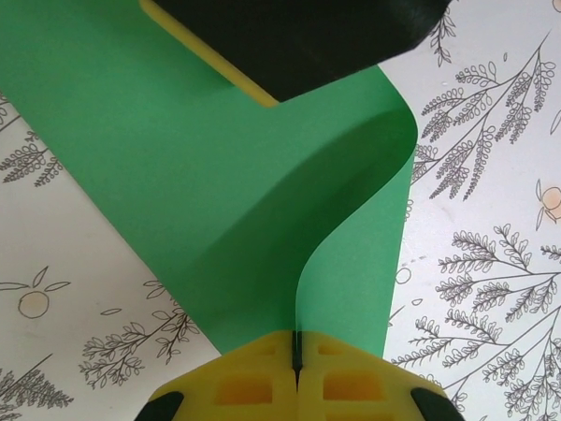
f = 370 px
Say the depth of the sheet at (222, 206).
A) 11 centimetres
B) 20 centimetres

A) 11 centimetres

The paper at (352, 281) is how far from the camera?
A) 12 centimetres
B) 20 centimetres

A) 12 centimetres

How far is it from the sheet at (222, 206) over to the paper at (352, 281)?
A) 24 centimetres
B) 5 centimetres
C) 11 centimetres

B) 5 centimetres

